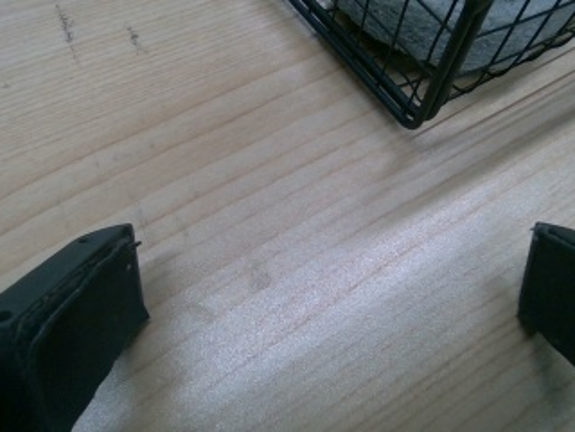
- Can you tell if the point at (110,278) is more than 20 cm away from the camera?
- no
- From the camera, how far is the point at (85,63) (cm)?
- around 13.6 cm
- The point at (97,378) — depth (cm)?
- around 7.0 cm
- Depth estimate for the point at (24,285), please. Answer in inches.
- around 2.4 in
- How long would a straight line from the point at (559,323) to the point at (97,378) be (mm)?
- around 89 mm
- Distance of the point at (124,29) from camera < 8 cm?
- no
